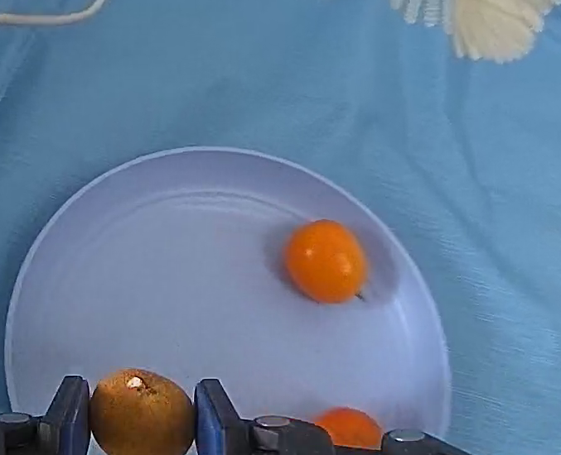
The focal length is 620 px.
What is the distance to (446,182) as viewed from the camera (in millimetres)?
357

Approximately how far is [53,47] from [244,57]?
109mm

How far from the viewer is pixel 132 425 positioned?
0.122m

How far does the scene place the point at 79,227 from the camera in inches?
9.67

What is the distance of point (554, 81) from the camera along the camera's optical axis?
0.459 meters

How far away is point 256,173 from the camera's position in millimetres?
289

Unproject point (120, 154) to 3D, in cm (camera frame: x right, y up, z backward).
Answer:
(-7.6, 3.6, -28.9)

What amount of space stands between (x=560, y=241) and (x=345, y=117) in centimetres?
16.5

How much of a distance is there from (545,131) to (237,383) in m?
0.305

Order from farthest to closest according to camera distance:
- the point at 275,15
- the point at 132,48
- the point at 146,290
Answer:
1. the point at 275,15
2. the point at 132,48
3. the point at 146,290

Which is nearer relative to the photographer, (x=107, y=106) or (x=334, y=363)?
(x=334, y=363)

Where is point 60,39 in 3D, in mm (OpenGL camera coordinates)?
(-117, 105, -310)

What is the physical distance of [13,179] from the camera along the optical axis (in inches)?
10.37

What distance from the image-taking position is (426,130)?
370 millimetres

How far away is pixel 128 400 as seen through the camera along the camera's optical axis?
0.124 metres

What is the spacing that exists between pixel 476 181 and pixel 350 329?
0.477 ft

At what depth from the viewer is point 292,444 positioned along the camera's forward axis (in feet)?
0.309

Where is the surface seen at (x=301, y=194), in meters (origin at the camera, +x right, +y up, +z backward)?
(0.010, 0.015, -0.294)

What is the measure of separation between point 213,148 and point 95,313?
0.302ft

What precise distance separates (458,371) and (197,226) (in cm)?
15.2

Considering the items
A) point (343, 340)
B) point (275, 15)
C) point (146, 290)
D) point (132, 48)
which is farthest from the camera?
point (275, 15)

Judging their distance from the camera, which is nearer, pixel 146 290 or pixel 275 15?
pixel 146 290
